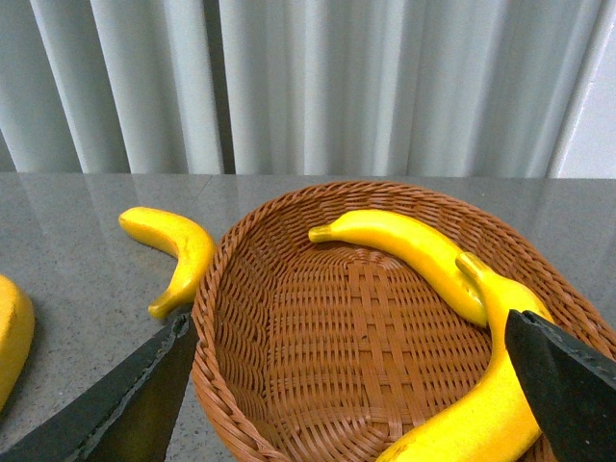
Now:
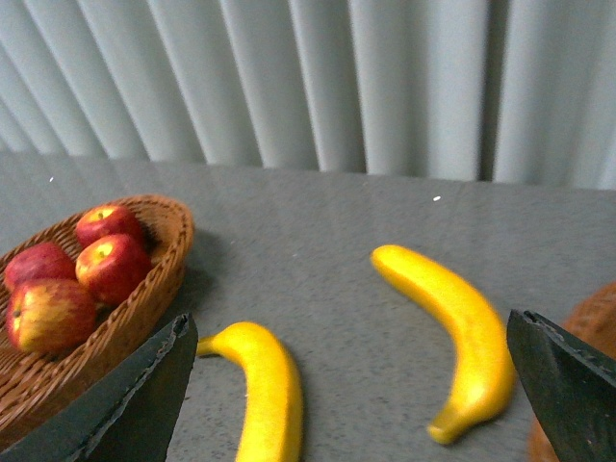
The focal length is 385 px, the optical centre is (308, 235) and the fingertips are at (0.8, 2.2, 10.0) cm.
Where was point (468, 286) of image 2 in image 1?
[189, 220]
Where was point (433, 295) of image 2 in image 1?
[163, 231]
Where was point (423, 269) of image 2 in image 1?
[158, 217]
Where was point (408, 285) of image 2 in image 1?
[146, 231]
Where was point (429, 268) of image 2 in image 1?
[164, 215]
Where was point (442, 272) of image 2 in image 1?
[172, 216]
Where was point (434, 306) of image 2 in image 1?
[165, 239]
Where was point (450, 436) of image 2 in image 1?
[163, 309]
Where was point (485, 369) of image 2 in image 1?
[193, 262]
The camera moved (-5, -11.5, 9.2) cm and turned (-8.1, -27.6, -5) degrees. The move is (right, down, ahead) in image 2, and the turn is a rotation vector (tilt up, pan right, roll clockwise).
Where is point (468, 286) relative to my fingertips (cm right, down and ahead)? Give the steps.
In image 1: (189, 220)
Lens distortion: small
Without the rotation = (189, 220) rotated by (8.1, 27.6, 5) degrees = (383, 163)
Parallax in y = 163 - 286 = -123 px
Pixels from centre = 163 - 235 = -72 px
Depth = (focal length × move down - pixels from centre × move ahead) / parallax = (385 × (-11.5) - (-72) × 9.2) / (-123) = (-4427.5 - (-662.4)) / (-123) = -3765.1 / (-123) = 30.6 cm
Right of the camera = (x - centre x) × depth / focal length = (468 - 308) × 30.6 / 385 = 12.7 cm
Down from the camera = (y - centre y) × depth / focal length = (286 - 235) × 30.6 / 385 = 4.1 cm
From the fingertips = (right, down, depth) - fingertips = (12.7, 4.1, 30.6) - (0.8, 2.2, 10.0) = (11.9, 1.9, 20.6) cm
Between the fingers? no
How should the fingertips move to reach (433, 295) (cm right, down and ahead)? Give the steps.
In image 1: (163, 231)
Lens distortion: small
Without the rotation = (163, 231) rotated by (8.1, 27.6, 5) degrees = (358, 173)
Parallax in y = 173 - 295 = -122 px
Pixels from centre = 173 - 235 = -62 px
Depth = (focal length × move down - pixels from centre × move ahead) / parallax = (385 × (-11.5) - (-62) × 9.2) / (-122) = (-4427.5 - (-570.4)) / (-122) = -3857.1 / (-122) = 31.6 cm
Right of the camera = (x - centre x) × depth / focal length = (433 - 308) × 31.6 / 385 = 10.3 cm
Down from the camera = (y - centre y) × depth / focal length = (295 - 235) × 31.6 / 385 = 4.9 cm
From the fingertips = (right, down, depth) - fingertips = (10.3, 4.9, 31.6) - (0.8, 2.2, 10.0) = (9.5, 2.7, 21.6) cm
Between the fingers? no
